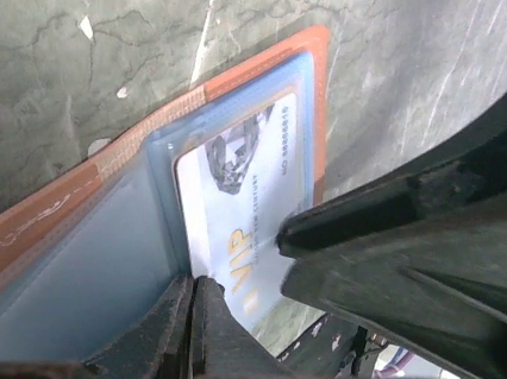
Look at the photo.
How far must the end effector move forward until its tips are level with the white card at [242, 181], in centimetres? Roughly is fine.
Close to 3 centimetres.
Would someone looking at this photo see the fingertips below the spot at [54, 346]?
No.
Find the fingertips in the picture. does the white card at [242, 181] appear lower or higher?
In the picture, the white card at [242, 181] appears higher than the fingertips.
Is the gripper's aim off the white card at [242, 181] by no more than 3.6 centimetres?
Yes.
